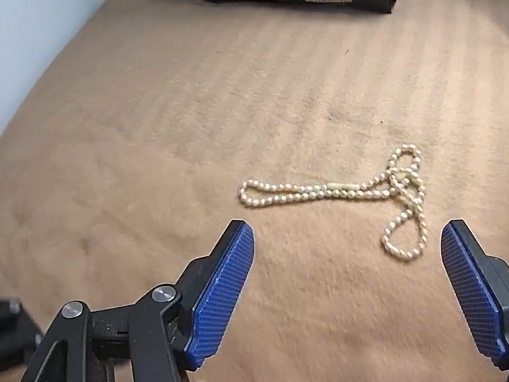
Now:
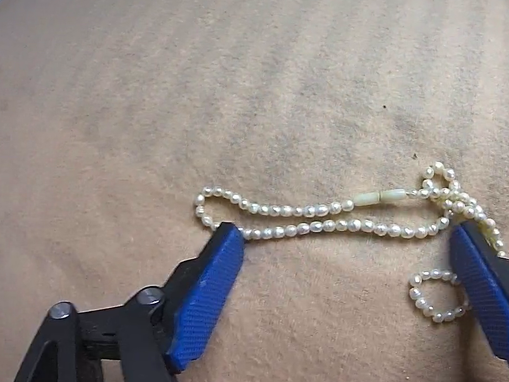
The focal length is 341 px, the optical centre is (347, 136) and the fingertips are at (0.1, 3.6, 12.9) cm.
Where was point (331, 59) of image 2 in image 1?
[346, 96]
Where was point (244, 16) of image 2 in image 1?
[287, 71]
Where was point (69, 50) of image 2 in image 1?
[149, 95]
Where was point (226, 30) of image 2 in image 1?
[276, 81]
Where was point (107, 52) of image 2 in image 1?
[186, 97]
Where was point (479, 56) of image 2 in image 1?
[444, 84]
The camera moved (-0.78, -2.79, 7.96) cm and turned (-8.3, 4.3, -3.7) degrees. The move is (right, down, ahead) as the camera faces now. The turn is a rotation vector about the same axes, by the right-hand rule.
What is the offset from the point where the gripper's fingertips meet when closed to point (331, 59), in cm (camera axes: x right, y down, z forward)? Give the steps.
In image 1: (346, 96)
Lens distortion: too large to triangulate
Depth ≈ 14.9 cm
Right of the camera = (x − centre x) × depth / focal length = (331 − 347) × 14.9 / 341 = -0.7 cm
Down from the camera = (y − centre y) × depth / focal length = (59 − 136) × 14.9 / 341 = -3.4 cm
From the fingertips = (right, down, depth) − fingertips = (-0.7, -3.4, 14.9) − (0.1, 3.6, 12.9) = (-0.8, -7.0, 2.0) cm
If I closed now, would that point be between the fingertips? no
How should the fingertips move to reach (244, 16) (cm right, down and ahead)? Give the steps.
In image 1: (287, 71)
Lens distortion: too large to triangulate
Depth ≈ 16.6 cm
Right of the camera ≈ -5.4 cm
Down from the camera ≈ -6.3 cm
From the fingertips = (right, down, depth) − fingertips = (-5.4, -6.3, 16.6) − (0.1, 3.6, 12.9) = (-5.5, -9.9, 3.7) cm
If I closed now, would that point be between the fingertips? no
